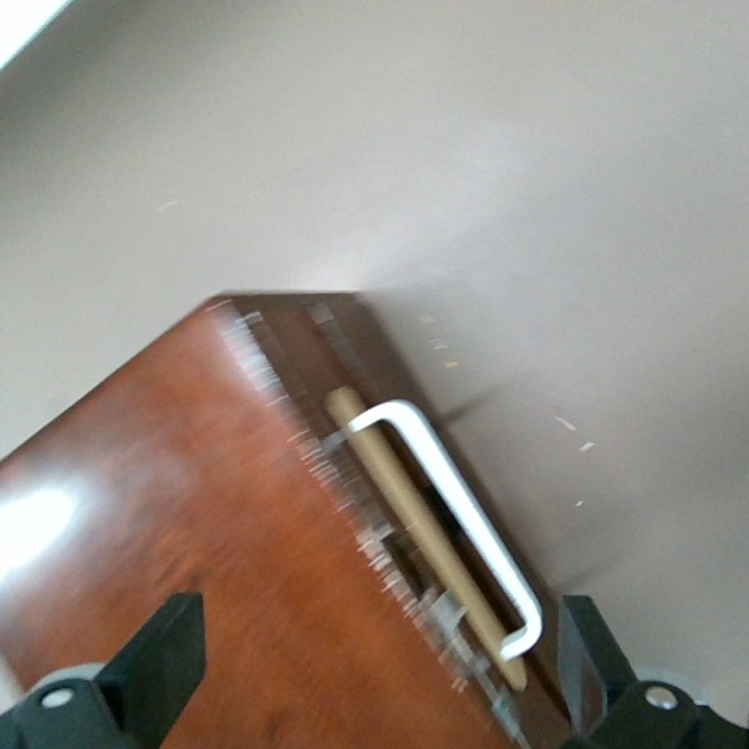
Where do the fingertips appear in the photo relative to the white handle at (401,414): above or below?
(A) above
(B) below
(B)
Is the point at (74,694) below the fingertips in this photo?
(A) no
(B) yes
(B)
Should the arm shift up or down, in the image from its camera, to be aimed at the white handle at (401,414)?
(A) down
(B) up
(B)
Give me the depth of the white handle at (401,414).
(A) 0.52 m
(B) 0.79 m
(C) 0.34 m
(C)
